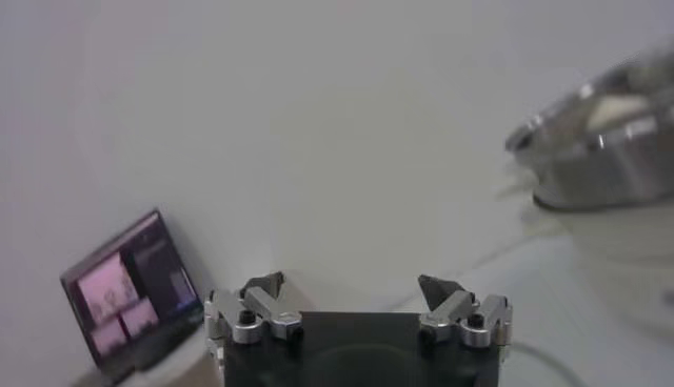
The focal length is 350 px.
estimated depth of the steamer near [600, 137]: 27.1 centimeters
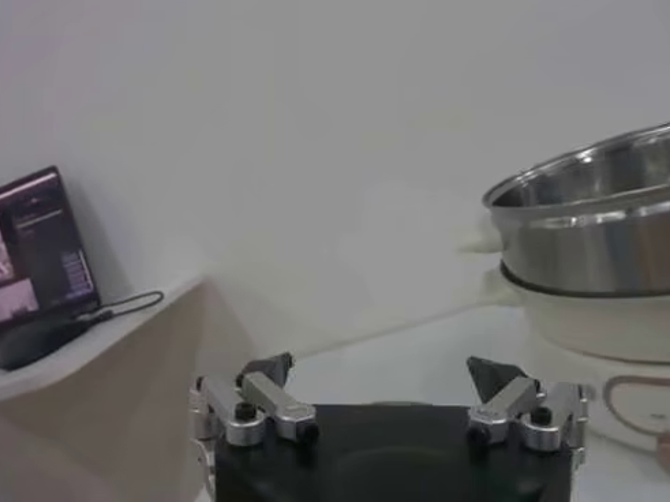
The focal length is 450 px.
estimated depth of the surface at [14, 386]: 51.1 centimeters
